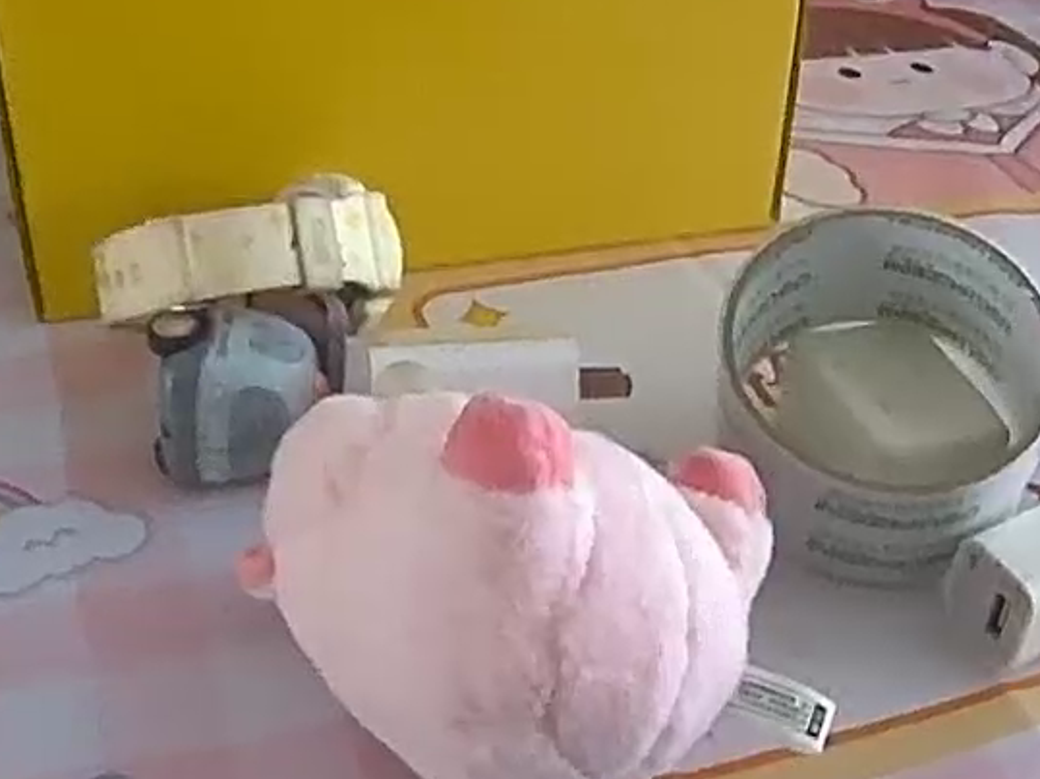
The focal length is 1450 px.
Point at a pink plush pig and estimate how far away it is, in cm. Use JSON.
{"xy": [509, 602], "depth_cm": 23.4}
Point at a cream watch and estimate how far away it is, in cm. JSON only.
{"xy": [248, 250], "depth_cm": 34.4}
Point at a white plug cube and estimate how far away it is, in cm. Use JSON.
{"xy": [1027, 590], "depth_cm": 28.7}
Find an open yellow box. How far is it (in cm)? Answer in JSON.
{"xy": [395, 51], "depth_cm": 38.6}
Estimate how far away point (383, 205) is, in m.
0.379
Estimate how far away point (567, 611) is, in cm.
23.5
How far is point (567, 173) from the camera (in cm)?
42.3
